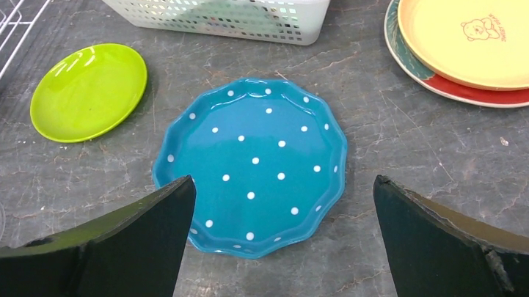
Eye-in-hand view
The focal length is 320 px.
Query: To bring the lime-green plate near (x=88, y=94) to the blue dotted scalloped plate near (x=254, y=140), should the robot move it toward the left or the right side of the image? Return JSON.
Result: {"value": "right"}
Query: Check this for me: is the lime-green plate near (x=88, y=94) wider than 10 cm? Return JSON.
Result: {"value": true}
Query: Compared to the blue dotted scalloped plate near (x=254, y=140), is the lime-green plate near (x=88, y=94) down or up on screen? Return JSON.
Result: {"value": "up"}
